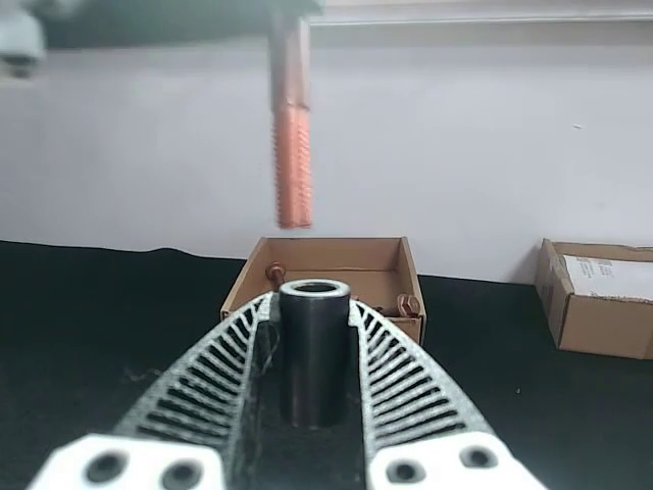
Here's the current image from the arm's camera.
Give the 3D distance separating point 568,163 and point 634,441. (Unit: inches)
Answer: 9.4 in
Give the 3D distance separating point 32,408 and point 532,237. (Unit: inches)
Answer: 17.7 in
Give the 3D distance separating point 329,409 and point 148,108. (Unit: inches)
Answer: 17.6 in
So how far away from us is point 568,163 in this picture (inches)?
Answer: 16.5 in
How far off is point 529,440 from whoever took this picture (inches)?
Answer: 11.4 in
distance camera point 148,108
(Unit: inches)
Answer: 19.2 in
